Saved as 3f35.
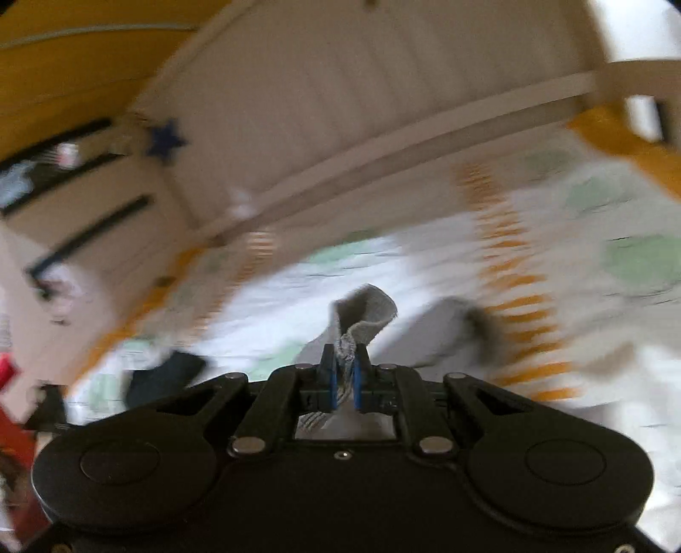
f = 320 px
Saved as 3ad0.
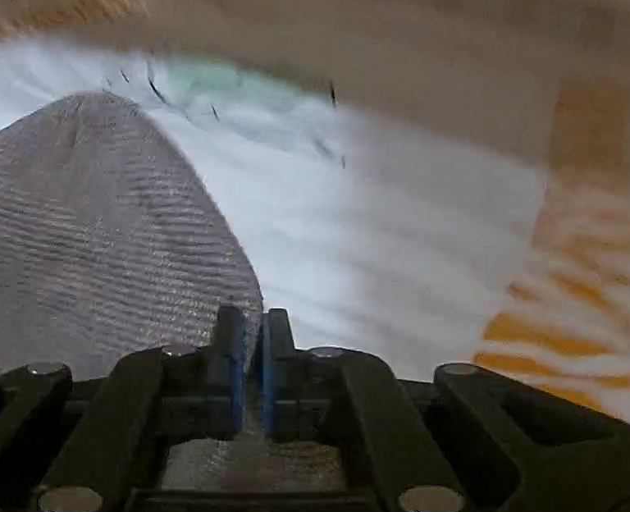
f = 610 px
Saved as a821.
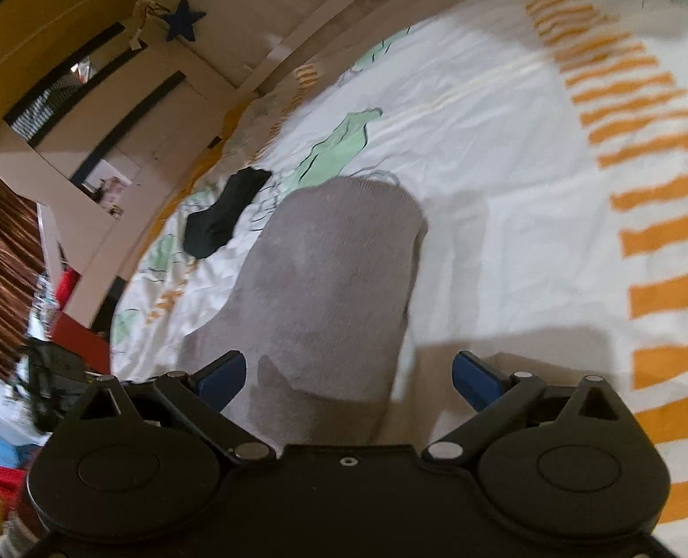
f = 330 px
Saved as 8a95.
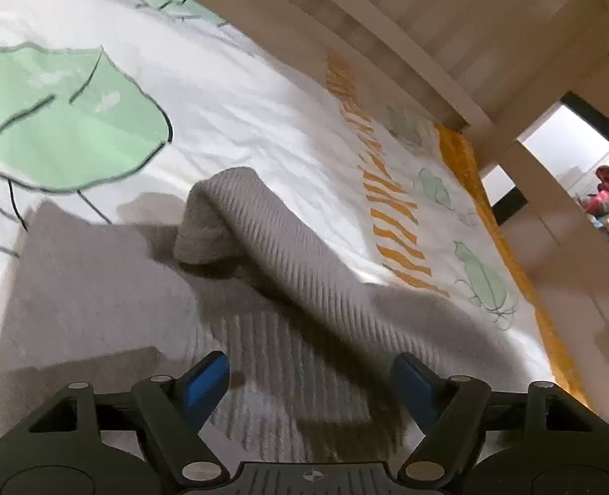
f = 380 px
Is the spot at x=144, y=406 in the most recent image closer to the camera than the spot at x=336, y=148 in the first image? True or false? true
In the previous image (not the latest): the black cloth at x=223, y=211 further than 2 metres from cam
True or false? false
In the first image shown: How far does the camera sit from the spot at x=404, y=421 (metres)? around 0.067 metres
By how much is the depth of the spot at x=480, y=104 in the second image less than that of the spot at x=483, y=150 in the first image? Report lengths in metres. 0.178 metres
